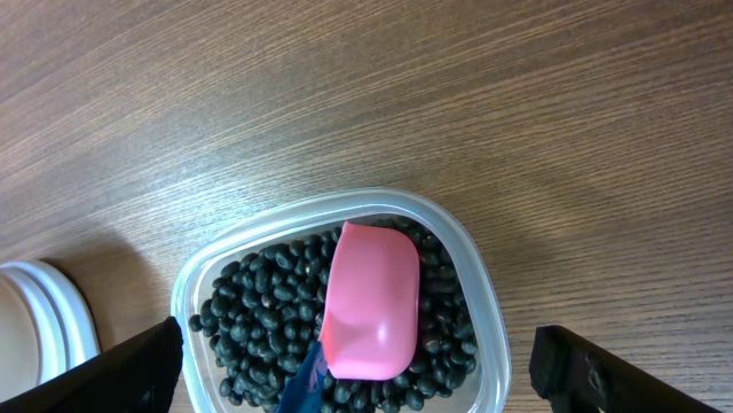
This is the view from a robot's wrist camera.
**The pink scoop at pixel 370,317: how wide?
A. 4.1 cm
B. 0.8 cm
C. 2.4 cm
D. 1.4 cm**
A

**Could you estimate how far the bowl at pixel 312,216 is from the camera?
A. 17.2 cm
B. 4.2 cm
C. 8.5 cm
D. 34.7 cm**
A

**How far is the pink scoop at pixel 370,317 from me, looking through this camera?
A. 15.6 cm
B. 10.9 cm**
A

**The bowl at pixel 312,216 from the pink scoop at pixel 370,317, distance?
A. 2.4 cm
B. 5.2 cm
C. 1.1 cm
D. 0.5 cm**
B

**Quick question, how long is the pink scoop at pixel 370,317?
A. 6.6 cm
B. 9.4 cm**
A

